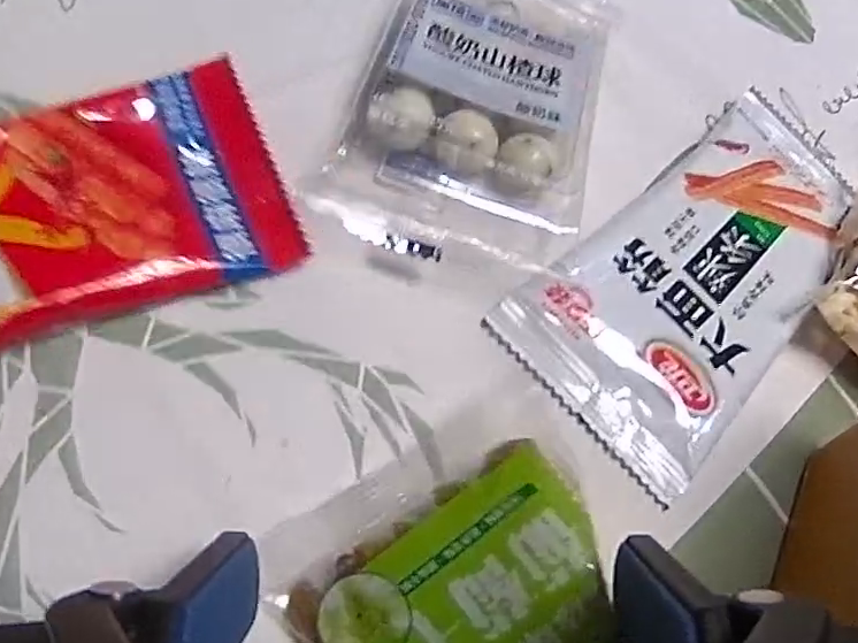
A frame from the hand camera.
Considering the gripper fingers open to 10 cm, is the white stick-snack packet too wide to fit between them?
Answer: no
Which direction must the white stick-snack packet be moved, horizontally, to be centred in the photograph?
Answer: left
